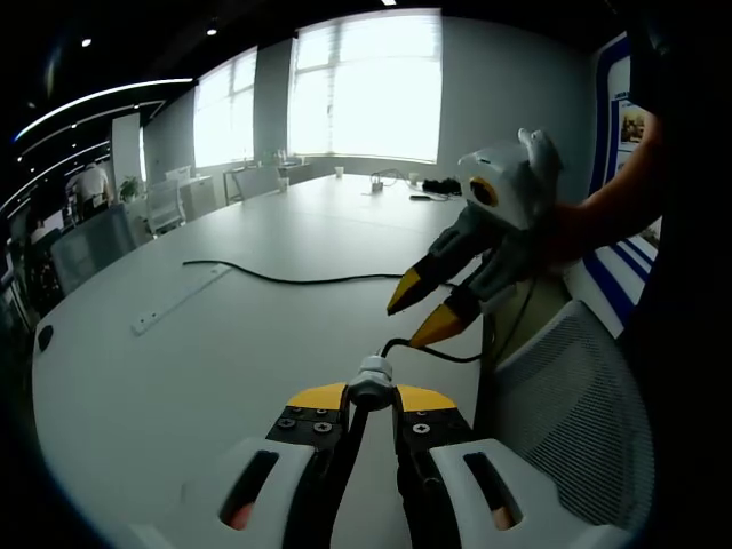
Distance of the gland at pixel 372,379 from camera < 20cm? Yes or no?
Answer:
Yes
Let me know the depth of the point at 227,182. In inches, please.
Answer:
115.0in from the camera.
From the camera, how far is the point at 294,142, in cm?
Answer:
Around 275.6cm.
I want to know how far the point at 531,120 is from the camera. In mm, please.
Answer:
Close to 1478mm.
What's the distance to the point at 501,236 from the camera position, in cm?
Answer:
19.4cm or so.
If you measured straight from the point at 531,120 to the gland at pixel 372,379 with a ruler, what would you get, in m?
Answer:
Looks like 2.482m.
